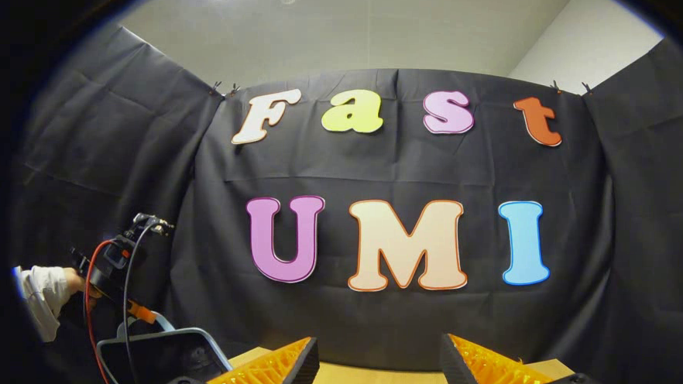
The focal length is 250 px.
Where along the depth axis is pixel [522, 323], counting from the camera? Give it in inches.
20.2
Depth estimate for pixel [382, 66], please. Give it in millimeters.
2292
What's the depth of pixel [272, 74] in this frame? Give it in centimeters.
249.1
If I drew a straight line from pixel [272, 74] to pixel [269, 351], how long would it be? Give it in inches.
113.2
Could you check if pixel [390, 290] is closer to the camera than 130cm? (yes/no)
Yes
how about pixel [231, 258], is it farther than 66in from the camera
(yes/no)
No
